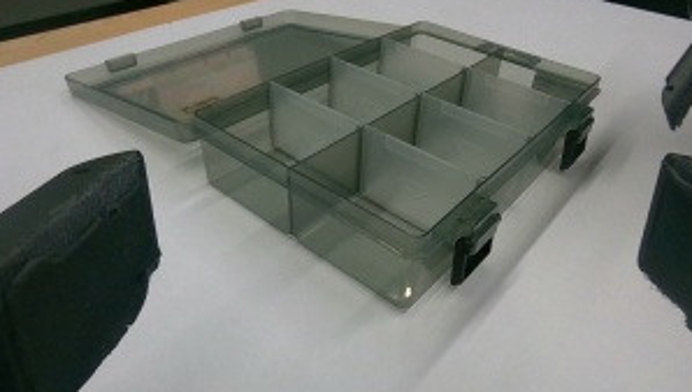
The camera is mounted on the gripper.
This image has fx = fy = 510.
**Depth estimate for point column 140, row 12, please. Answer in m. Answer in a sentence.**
The estimated depth of point column 140, row 12 from the camera is 0.508 metres.

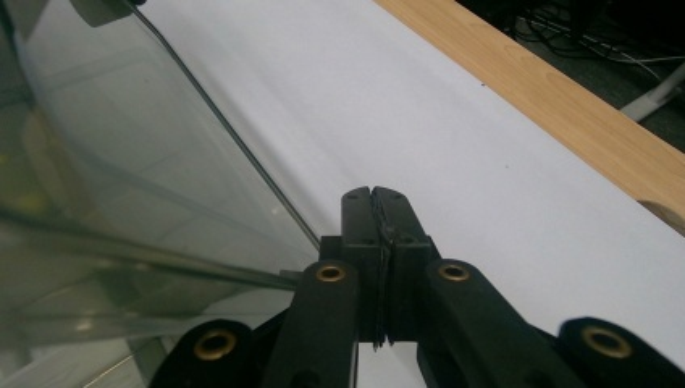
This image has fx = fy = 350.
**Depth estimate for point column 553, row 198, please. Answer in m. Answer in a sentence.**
The estimated depth of point column 553, row 198 from the camera is 0.217 metres.

